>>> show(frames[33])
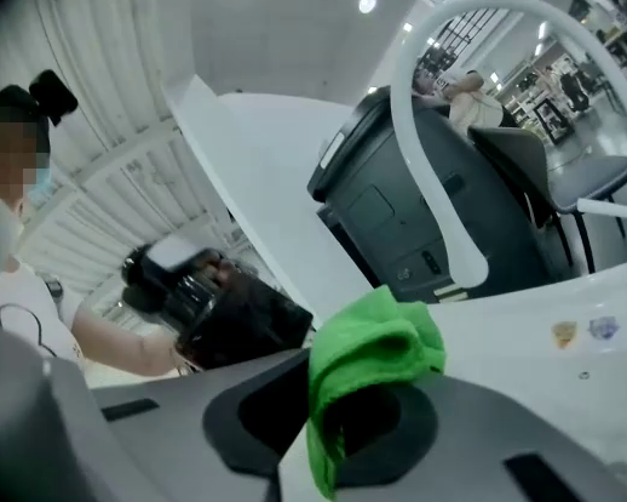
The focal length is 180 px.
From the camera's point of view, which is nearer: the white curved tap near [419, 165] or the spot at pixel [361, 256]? the white curved tap near [419, 165]
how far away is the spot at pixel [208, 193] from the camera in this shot 2.08 m
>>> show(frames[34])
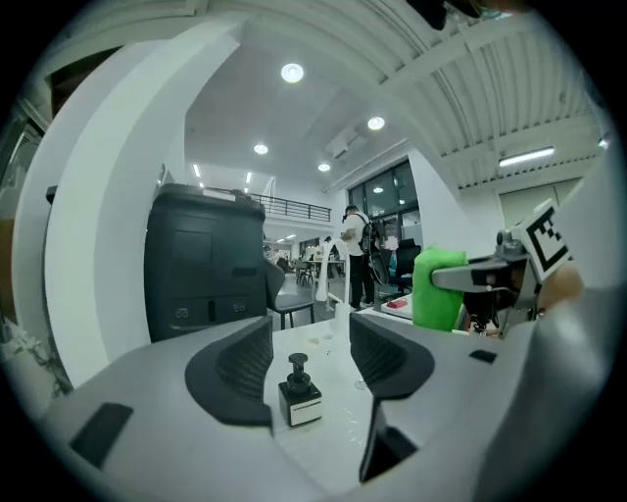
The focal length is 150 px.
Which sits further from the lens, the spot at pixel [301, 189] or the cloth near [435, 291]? the spot at pixel [301, 189]
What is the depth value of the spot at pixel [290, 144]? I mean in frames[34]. 4.59 m
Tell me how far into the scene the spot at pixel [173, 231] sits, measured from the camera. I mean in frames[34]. 0.43 m
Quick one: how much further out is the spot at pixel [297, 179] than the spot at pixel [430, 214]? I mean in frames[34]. 2.96 m
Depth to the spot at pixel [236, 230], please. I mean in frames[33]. 3.32 m
